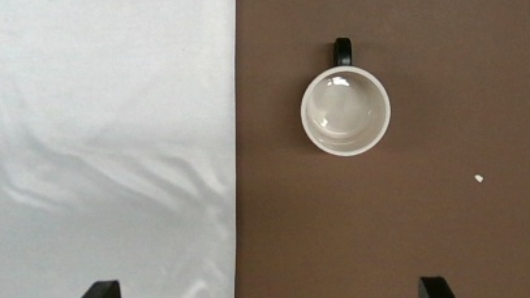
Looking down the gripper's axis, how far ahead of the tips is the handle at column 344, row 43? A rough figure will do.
42 cm

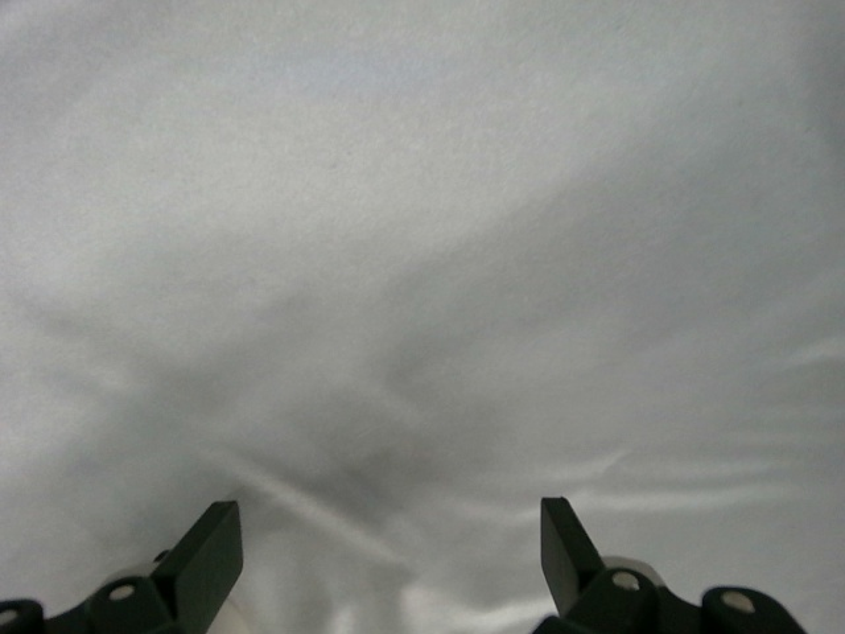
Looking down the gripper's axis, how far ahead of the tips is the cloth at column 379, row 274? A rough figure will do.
6 cm

